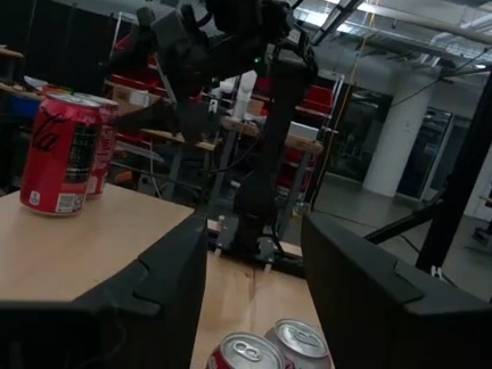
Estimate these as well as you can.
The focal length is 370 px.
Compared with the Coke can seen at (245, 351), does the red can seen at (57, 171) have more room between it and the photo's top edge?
no
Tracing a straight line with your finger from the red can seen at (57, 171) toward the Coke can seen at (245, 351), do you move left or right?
right
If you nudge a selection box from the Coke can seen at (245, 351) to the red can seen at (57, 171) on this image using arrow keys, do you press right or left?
left
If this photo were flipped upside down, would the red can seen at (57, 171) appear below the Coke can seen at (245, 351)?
yes
